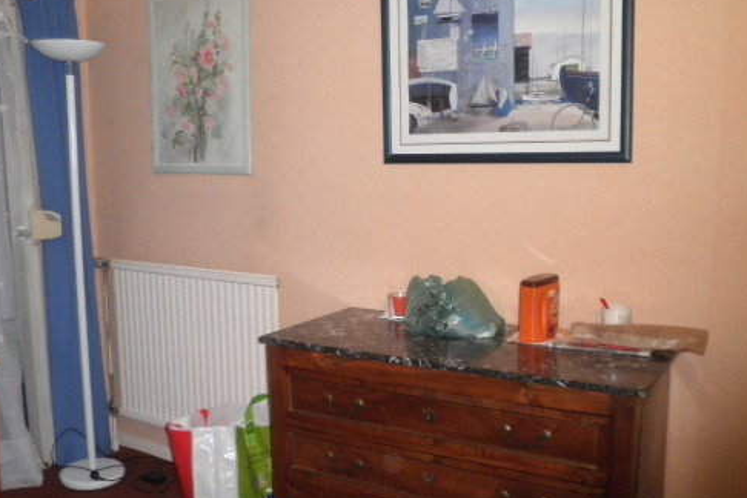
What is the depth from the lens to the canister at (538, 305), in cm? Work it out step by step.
Opposite edges: (540, 273), (537, 344)
Real size across the view ≈ 22.4 cm
Apparent size = √((540 − 537)² + (344 − 273)²) = 71 px
Focal length ≈ 740 px
Distance from the camera = focal length × real size ÷ apparent size = 740 × 22.4 ÷ 71 = 233.5 cm
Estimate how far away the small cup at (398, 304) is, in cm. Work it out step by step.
Opposite edges: (397, 291), (397, 320)
Real size across the view ≈ 10.2 cm
Apparent size = 320 − 291 = 29 px
Distance from the camera = focal length × real size ÷ apparent size = 740 × 10.2 ÷ 29 = 260.3 cm
